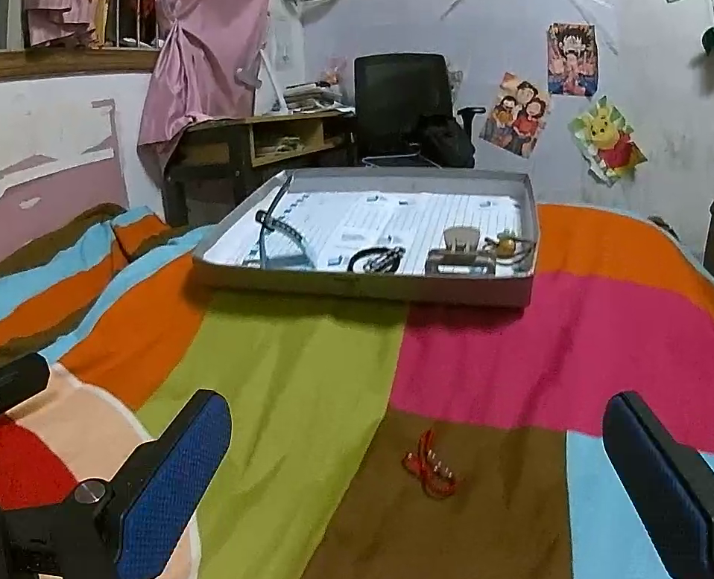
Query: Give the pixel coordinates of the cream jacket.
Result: No cream jacket visible
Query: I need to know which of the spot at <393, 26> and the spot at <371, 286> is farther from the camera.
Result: spot at <393, 26>
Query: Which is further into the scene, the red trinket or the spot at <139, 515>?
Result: red trinket
